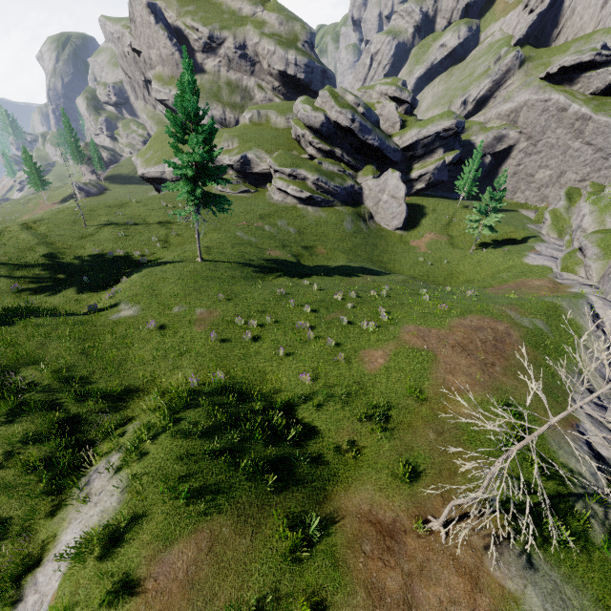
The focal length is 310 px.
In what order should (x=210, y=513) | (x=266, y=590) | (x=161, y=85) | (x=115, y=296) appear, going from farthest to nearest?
(x=161, y=85)
(x=115, y=296)
(x=210, y=513)
(x=266, y=590)

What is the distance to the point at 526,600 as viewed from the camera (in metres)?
8.26

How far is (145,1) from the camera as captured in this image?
5603 cm

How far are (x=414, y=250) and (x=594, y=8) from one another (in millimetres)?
66601

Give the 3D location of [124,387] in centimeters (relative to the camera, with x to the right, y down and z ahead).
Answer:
(-906, 409, 1530)

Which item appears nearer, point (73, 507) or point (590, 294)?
point (73, 507)

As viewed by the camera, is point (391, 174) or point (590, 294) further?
point (391, 174)

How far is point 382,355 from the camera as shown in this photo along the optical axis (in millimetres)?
17672

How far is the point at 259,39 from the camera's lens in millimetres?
60156

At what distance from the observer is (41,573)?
892 cm

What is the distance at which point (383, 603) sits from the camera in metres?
7.98

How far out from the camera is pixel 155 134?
57.7m

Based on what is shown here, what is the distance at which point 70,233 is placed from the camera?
32.8 meters

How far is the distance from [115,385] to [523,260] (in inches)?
1669

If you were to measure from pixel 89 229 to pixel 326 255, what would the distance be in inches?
1077

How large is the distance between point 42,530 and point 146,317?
12.1 m

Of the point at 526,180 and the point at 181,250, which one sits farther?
the point at 526,180

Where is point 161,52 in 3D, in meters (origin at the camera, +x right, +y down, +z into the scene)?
(-28.28, -49.88, 60.12)

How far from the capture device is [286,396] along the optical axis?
1510 centimetres

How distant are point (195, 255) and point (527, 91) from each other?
65963 millimetres

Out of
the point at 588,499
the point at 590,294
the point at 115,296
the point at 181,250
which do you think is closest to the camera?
the point at 588,499

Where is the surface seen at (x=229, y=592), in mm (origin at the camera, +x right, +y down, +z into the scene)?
(-1967, 7435, 7918)

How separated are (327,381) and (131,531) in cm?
997
